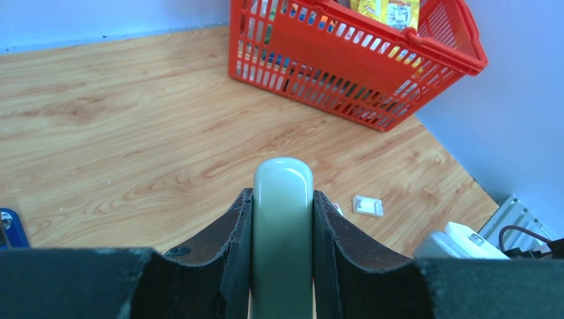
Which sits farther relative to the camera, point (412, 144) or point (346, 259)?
point (412, 144)

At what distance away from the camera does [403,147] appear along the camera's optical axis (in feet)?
2.167

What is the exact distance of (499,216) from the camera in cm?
63.4

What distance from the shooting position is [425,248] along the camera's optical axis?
0.121 meters

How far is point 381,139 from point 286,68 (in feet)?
0.889

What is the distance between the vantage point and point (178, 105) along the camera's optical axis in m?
0.528

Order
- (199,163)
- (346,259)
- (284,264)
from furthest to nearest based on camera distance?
(199,163) → (284,264) → (346,259)

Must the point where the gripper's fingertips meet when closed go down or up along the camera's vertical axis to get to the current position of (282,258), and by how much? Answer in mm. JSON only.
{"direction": "down", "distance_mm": 23}

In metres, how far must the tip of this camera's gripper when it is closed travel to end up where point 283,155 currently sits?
0.396

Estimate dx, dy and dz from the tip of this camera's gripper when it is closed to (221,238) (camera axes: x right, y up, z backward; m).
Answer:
(-0.018, -0.005, 0.065)

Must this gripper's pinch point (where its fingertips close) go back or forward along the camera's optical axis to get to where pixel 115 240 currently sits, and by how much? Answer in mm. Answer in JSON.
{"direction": "forward", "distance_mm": 233}

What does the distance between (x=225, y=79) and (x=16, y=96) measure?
339 mm

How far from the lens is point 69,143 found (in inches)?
16.93

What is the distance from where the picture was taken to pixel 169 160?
1.532 ft

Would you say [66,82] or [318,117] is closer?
[66,82]

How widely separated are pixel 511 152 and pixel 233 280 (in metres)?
0.788

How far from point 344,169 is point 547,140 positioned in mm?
435

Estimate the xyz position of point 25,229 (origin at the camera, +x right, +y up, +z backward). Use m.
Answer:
(-0.329, -0.085, -0.358)

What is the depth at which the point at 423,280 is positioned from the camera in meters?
0.036

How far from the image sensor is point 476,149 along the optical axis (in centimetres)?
71.2

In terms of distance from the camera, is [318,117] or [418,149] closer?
[318,117]

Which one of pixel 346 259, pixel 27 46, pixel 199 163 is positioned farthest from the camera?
pixel 27 46

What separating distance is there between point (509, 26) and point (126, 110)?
0.754 meters

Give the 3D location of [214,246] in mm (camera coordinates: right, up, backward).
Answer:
(-20, -23, -78)

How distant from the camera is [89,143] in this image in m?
0.440

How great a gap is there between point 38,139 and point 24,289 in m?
0.518

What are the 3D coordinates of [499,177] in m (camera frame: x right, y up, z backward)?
(0.518, -0.037, -0.695)
